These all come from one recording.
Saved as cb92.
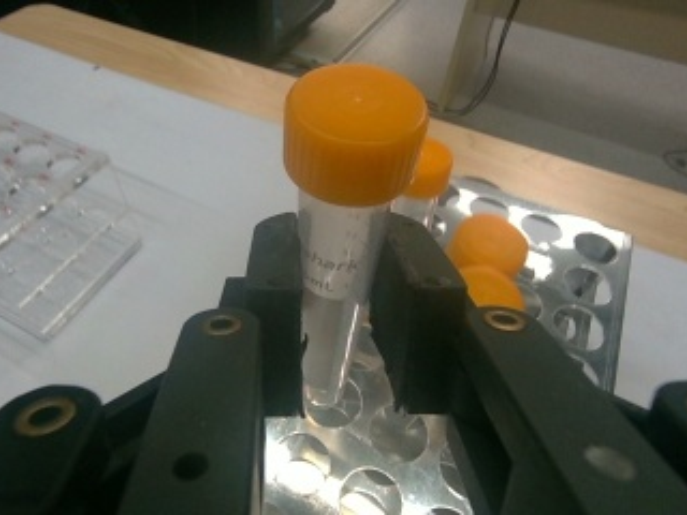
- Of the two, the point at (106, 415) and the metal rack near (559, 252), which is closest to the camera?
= point at (106, 415)
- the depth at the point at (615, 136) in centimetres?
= 163.9
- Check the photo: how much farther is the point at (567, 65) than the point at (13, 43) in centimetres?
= 150.9
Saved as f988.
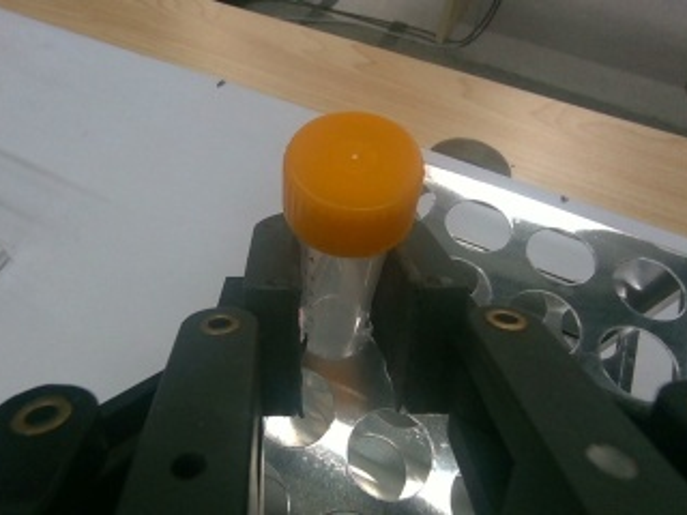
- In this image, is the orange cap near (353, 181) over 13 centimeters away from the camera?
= no
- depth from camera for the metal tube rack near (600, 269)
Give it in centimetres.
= 13.6
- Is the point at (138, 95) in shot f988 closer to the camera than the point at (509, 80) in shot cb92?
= yes
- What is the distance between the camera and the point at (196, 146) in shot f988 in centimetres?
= 24.8
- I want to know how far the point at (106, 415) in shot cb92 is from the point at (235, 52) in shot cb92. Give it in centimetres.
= 160.7
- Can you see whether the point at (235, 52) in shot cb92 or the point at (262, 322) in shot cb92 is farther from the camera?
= point at (235, 52) in shot cb92
